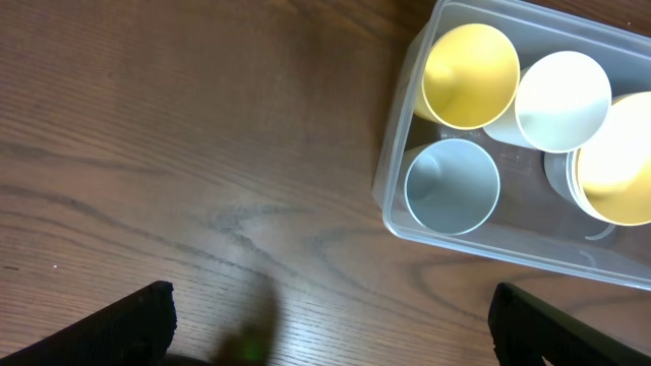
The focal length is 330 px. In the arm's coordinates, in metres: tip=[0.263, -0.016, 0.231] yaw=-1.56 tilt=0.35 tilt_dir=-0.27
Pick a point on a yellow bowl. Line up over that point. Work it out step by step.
Yellow bowl: pixel (613, 166)
Where the gripper would land: (302, 188)
Offset right in the image ~ 0.315 m
Offset up in the image ~ 0.027 m
Image right, in the arm's axes = (cos(yaw), sin(yaw)) = (cos(-1.56), sin(-1.56)) = (0.011, -1.000)
Image up, in the arm's axes = (-sin(yaw), cos(yaw)) = (1.000, 0.011)
Move = offset right * image right + offset up * image up = 0.315 * (0.011, -1.000) + 0.027 * (1.000, 0.011) = (0.030, -0.315) m
Target = tip + move = (0.263, -0.016) + (0.030, -0.315) = (0.293, -0.331) m
Distance to move = sqrt(0.030**2 + (-0.315)**2) = 0.316 m
Lined up already (within 0.02 m)? 0.316 >= 0.02, so no
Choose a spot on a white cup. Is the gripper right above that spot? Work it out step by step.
White cup: pixel (552, 120)
Where the gripper would land: (302, 188)
Offset right in the image ~ 0.203 m
Offset up in the image ~ 0.067 m
Image right, in the arm's axes = (cos(yaw), sin(yaw)) = (cos(-1.56), sin(-1.56)) = (0.011, -1.000)
Image up, in the arm's axes = (-sin(yaw), cos(yaw)) = (1.000, 0.011)
Move = offset right * image right + offset up * image up = 0.203 * (0.011, -1.000) + 0.067 * (1.000, 0.011) = (0.069, -0.202) m
Target = tip + move = (0.263, -0.016) + (0.069, -0.202) = (0.332, -0.218) m
Distance to move = sqrt(0.069**2 + (-0.202)**2) = 0.213 m
Lined up (within 0.02 m)? 0.213 >= 0.02, so no
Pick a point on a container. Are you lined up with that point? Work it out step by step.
Container: pixel (539, 234)
Where the gripper would land: (302, 188)
Offset right in the image ~ 0.260 m
Offset up in the image ~ -0.051 m
Image right, in the arm's axes = (cos(yaw), sin(yaw)) = (cos(-1.56), sin(-1.56)) = (0.011, -1.000)
Image up, in the arm's axes = (-sin(yaw), cos(yaw)) = (1.000, 0.011)
Move = offset right * image right + offset up * image up = 0.260 * (0.011, -1.000) + (-0.051) * (1.000, 0.011) = (-0.048, -0.261) m
Target = tip + move = (0.263, -0.016) + (-0.048, -0.261) = (0.215, -0.277) m
Distance to move = sqrt((-0.048)**2 + (-0.261)**2) = 0.265 m
Lined up (within 0.02 m)? 0.265 >= 0.02, so no
